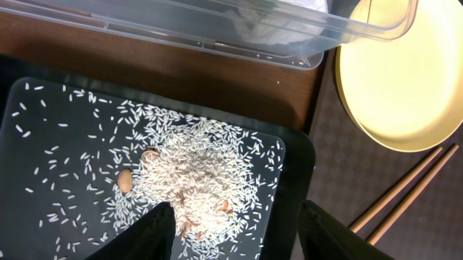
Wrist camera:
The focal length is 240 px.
Give me the side offset to the black tray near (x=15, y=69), measured from the fingertips. [inches] Use signs: + is right. Answer: -6.5
gripper pushed 2 inches where it points... still short of the black tray? Return a boolean. Answer: True
up or down in the cam view to aim at the black tray Answer: up
